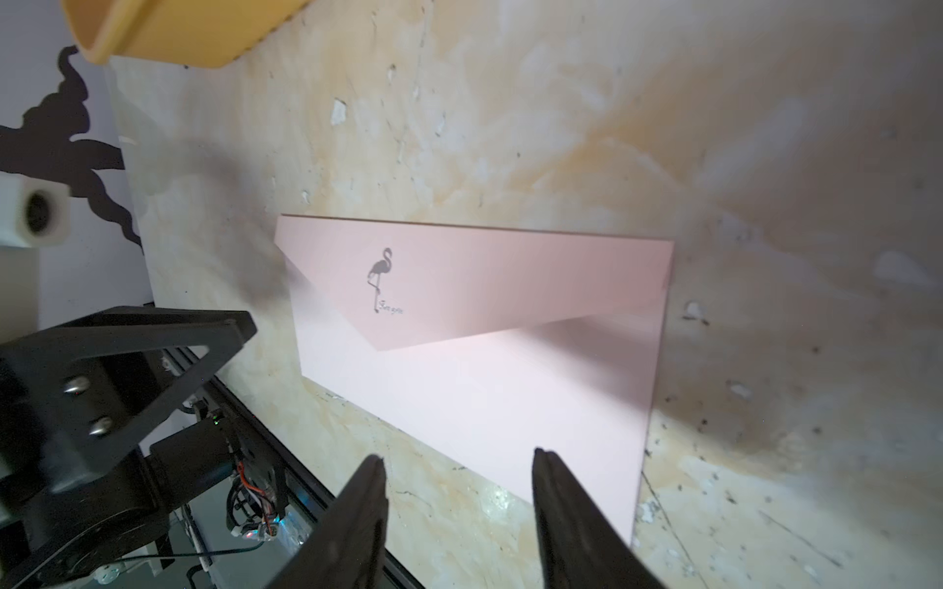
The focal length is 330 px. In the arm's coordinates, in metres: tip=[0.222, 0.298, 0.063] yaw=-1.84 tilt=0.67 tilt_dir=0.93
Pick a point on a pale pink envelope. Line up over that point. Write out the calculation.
Pale pink envelope: at (489, 336)
Going straight down, the gripper lands at: (535, 392)
Offset right in the picture ≈ -0.022 m
Offset up in the picture ≈ 0.018 m
Picture right, in the arm's axes = (cos(yaw), sin(yaw)) = (cos(-1.84), sin(-1.84)) = (-0.266, -0.964)
Picture up, in the arm's axes = (-sin(yaw), cos(yaw)) = (0.964, -0.266)
Move = offset right × picture right + offset up × picture up = -0.022 × (-0.266, -0.964) + 0.018 × (0.964, -0.266) = (0.023, 0.016) m
New position = tip + move = (0.222, 0.298) + (0.023, 0.016) = (0.245, 0.314) m
Distance to move = √(0.023² + 0.016²) = 0.028 m
Lined up before moving (within 0.02 m)? 0.028 ≥ 0.02, so no
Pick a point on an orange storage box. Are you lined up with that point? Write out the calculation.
Orange storage box: at (201, 33)
Going straight down, the gripper lands at: (535, 392)
Offset right in the picture ≈ -0.172 m
Offset up in the picture ≈ 0.146 m
Picture right, in the arm's axes = (cos(yaw), sin(yaw)) = (cos(-1.84), sin(-1.84)) = (-0.266, -0.964)
Picture up, in the arm's axes = (-sin(yaw), cos(yaw)) = (0.964, -0.266)
Move = offset right × picture right + offset up × picture up = -0.172 × (-0.266, -0.964) + 0.146 × (0.964, -0.266) = (0.186, 0.127) m
New position = tip + move = (0.222, 0.298) + (0.186, 0.127) = (0.408, 0.425) m
Distance to move = √(0.186² + 0.127²) = 0.225 m
Lined up (within 0.02 m)? 0.225 ≥ 0.02, so no
